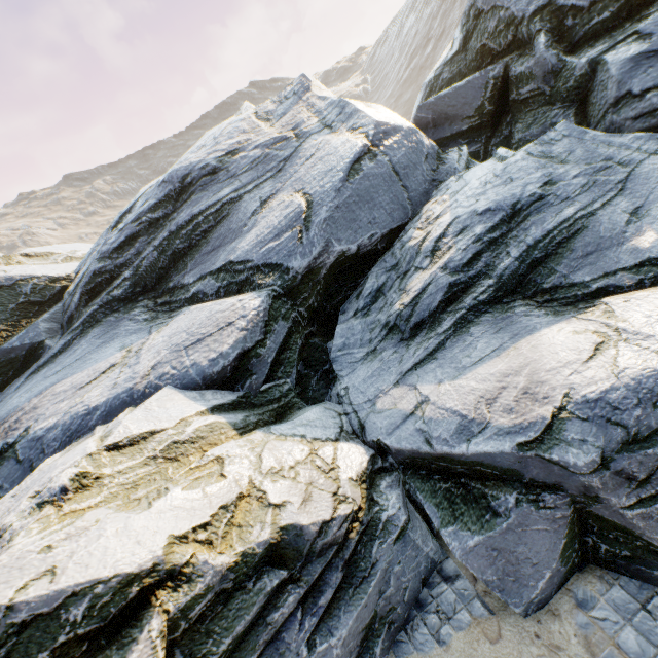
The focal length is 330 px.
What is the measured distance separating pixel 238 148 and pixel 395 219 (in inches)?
254

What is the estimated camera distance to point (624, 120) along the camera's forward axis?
6.62m

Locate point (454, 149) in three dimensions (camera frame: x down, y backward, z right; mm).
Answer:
(-4524, -8297, 3176)

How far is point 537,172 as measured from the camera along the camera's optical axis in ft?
18.9

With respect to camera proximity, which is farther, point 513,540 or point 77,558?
point 513,540

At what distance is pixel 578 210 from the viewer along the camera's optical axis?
4.93 m

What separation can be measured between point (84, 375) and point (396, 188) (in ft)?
26.6

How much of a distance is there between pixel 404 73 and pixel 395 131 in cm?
8839

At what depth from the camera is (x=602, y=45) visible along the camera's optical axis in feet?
23.7

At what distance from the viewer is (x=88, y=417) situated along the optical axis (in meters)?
5.85

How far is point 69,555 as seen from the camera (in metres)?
2.90

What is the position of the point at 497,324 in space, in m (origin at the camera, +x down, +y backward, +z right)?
(-0.07, -4.74, 2.42)

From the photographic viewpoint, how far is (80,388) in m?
6.92

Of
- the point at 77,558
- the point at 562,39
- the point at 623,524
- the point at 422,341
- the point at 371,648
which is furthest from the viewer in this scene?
the point at 562,39

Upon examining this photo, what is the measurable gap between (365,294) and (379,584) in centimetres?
484

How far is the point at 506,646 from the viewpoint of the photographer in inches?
142

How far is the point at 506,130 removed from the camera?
398 inches

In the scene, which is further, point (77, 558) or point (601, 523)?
point (601, 523)

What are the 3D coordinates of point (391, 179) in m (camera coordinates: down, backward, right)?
(-3.39, -7.45, 1.41)

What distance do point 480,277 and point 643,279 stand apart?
1892mm

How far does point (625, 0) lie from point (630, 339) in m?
8.60

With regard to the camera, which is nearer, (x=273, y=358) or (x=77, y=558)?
(x=77, y=558)

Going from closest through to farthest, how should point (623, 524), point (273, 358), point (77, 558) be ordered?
1. point (77, 558)
2. point (623, 524)
3. point (273, 358)
